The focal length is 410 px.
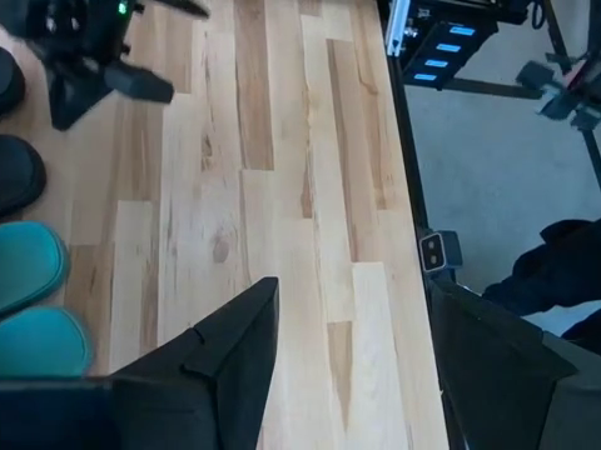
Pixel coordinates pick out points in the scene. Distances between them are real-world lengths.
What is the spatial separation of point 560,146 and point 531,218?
44.5 centimetres

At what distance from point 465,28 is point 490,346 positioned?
77.8cm

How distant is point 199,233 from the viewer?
18.45 inches

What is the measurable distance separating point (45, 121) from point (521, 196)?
66.32 inches

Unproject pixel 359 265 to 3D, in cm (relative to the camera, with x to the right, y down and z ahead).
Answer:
(7.4, 5.1, 50.0)

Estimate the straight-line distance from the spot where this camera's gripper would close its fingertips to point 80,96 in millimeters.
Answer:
360

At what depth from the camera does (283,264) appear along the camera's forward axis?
47.9 centimetres

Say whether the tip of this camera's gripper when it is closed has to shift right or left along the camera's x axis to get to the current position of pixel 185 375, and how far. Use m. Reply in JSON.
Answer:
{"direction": "left", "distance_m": 0.033}

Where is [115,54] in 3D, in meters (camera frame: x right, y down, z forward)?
(-0.156, -0.145, 0.352)

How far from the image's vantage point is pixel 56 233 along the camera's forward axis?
427 mm

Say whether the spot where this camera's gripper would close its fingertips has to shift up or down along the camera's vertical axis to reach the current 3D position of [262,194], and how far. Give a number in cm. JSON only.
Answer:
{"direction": "up", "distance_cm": 5.7}

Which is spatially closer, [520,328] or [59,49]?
[520,328]

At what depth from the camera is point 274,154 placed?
522 millimetres

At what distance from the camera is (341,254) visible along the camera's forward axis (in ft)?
1.639

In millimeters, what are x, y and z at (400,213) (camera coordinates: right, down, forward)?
(134, -16, 537)

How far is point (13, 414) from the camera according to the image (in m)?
0.036

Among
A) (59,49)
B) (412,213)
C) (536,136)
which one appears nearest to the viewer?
(59,49)

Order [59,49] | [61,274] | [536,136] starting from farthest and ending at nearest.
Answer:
[536,136] → [61,274] → [59,49]

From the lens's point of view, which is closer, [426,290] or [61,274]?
[61,274]

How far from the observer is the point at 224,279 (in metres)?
0.459

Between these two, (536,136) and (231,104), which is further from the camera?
(536,136)

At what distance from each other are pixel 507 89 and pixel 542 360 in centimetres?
215.8

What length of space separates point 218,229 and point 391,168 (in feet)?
0.816

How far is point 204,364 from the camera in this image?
0.062 m

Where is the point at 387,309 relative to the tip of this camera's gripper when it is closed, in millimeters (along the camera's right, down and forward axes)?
(90, 83, 382)

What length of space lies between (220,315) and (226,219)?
1.331 feet

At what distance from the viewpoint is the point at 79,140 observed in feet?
1.542
